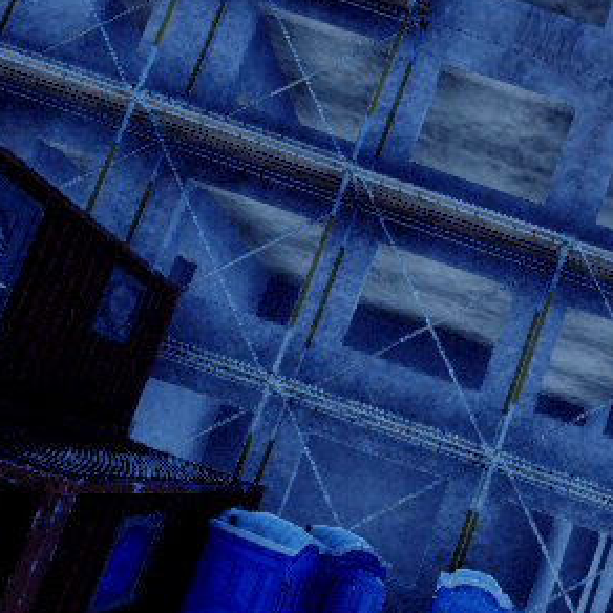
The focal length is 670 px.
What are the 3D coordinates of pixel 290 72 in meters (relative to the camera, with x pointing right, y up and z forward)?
(-0.17, 5.69, 18.66)

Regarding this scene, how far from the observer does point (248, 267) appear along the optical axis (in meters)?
20.6

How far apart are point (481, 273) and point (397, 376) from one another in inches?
104

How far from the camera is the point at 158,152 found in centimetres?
1507

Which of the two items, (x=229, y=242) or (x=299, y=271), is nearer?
(x=229, y=242)

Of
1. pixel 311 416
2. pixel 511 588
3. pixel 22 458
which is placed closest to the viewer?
pixel 22 458

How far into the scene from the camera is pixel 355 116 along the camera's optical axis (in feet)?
63.2

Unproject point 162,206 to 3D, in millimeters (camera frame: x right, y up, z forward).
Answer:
(-2686, 1817, 14734)

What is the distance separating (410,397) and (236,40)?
26.9 feet

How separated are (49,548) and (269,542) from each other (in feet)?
10.4

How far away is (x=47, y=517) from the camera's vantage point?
16.7 ft

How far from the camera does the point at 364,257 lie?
1373 cm

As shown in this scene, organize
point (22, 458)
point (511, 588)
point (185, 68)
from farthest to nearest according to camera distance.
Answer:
point (511, 588) > point (185, 68) > point (22, 458)

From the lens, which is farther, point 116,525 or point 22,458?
point 116,525

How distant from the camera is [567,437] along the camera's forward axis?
12050 mm

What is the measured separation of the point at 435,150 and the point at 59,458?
1494 cm

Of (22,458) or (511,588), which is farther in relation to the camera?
(511,588)

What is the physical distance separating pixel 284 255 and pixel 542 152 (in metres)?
7.34

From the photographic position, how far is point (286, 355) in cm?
1347

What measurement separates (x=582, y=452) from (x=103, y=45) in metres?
15.0

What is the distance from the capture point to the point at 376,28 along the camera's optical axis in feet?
49.2

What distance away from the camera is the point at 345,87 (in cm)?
1813

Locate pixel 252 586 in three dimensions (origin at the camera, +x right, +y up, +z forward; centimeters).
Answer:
(-62, -332, 771)
